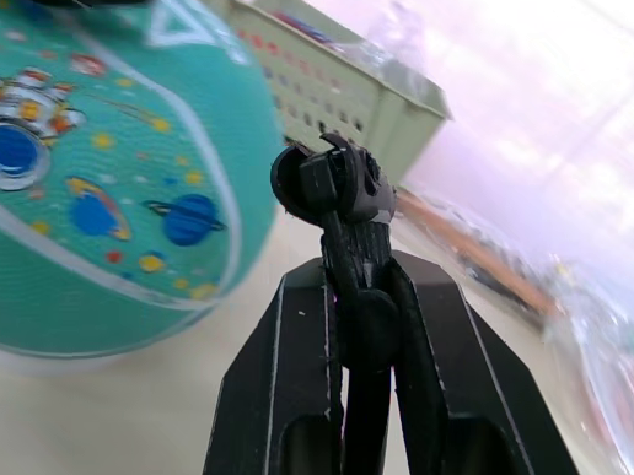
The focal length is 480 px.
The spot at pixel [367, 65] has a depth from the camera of 0.571 m.
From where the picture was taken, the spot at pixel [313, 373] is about 0.064 m away.
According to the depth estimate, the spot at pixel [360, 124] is 0.527 m from the camera.
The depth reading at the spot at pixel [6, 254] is 0.153 m.
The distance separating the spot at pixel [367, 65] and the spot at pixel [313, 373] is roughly 0.558 m.
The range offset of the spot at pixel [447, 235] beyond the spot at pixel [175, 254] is 0.402 m.
